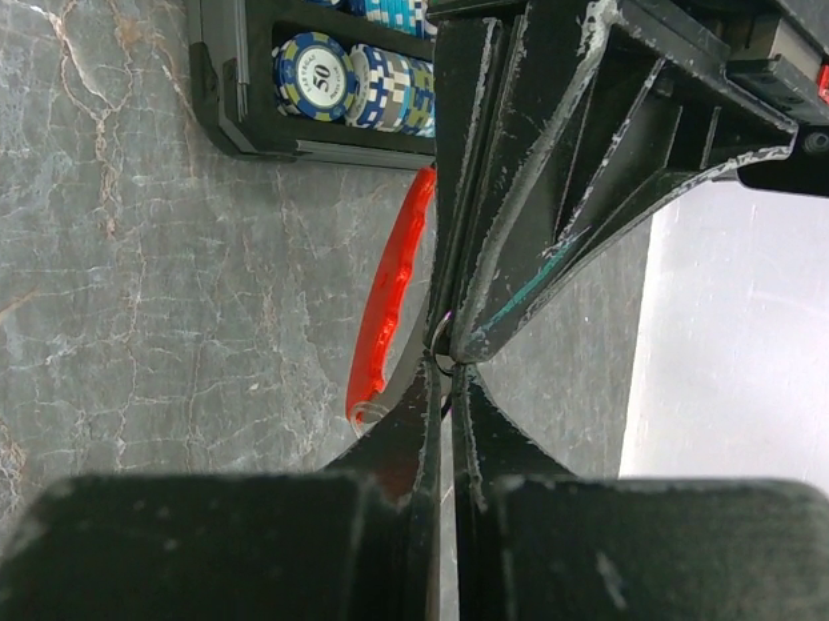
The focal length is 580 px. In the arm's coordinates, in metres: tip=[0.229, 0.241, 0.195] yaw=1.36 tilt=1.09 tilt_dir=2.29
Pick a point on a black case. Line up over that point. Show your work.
Black case: pixel (247, 17)
Spot straight below the gripper: (153, 311)
Error right in the picture ≈ 0.020 m
Error up in the picture ≈ 0.125 m
Picture right, in the arm's axes = (cos(yaw), sin(yaw)) = (cos(1.36), sin(1.36)) = (0.209, 0.978)
Picture up, in the arm's axes = (-sin(yaw), cos(yaw)) = (-0.978, 0.209)
Move = error right · picture right + error up · picture up = 0.020 · (0.209, 0.978) + 0.125 · (-0.978, 0.209) = (-0.118, 0.046) m
Target = tip + move = (0.229, 0.241) + (-0.118, 0.046) = (0.111, 0.287) m
Length of the move = √((-0.118)² + 0.046²) = 0.127 m
Already lined up (within 0.02 m)? 0.127 ≥ 0.02, so no
